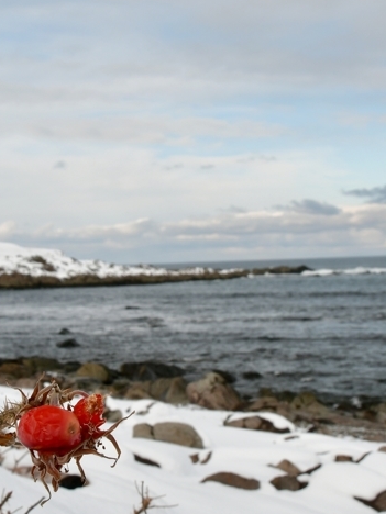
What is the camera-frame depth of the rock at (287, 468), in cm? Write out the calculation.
Opposite edges: (270, 464), (303, 473)
Actual size across the view ≈ 28.2 cm
Size in the image = √((303 − 270)² + (473 − 464)²) = 34 px
Focal length ≈ 720 px
Depth = focal length × actual size ÷ size in the image = 720 × 28.2 ÷ 34 = 597.2 cm
